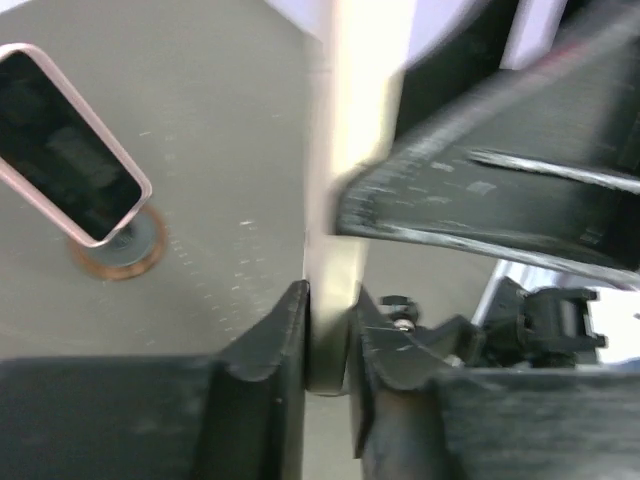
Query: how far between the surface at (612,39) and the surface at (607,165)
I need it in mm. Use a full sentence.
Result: The direct distance between the surface at (612,39) and the surface at (607,165) works out to 30 millimetres.
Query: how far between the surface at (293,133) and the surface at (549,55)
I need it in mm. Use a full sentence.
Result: The direct distance between the surface at (293,133) and the surface at (549,55) works out to 477 millimetres.
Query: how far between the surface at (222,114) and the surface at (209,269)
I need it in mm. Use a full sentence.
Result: The direct distance between the surface at (222,114) and the surface at (209,269) works out to 215 millimetres.
